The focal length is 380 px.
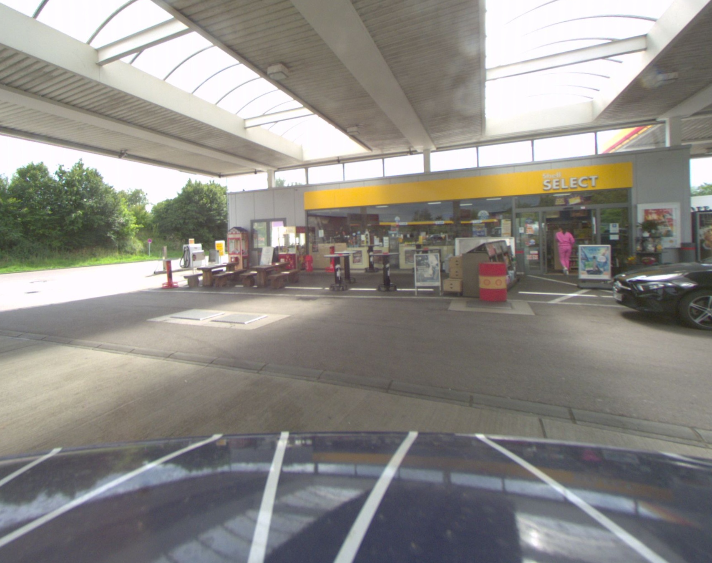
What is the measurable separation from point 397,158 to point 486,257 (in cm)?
727

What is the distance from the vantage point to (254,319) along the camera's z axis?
8.29 m

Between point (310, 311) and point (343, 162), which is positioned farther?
point (343, 162)

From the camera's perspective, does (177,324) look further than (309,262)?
No

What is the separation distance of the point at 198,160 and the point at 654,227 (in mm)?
15607

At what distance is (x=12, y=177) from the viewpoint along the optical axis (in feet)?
74.9

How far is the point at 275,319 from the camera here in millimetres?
8391

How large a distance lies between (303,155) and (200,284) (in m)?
7.08

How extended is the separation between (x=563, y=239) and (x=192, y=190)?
35.3 metres

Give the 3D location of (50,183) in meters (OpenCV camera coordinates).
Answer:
(-23.73, -7.45, 25.06)

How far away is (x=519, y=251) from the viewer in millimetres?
14059

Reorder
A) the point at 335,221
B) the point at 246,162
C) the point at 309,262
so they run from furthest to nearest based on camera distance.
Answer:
the point at 335,221 → the point at 309,262 → the point at 246,162

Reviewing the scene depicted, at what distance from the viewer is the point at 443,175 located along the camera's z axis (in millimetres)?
15175

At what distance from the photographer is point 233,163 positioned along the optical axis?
14.6 m

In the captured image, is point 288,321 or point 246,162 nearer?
point 288,321

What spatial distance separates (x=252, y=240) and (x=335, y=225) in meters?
5.16

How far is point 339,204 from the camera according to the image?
1648 cm

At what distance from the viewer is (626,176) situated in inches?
536

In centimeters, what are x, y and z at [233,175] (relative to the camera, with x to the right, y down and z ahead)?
(-631, -539, 1816)

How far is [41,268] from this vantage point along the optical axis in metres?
22.6

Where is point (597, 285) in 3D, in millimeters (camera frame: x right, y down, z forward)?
(6994, 40, 12994)

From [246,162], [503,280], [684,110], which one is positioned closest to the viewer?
[503,280]

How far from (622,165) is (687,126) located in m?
3.12
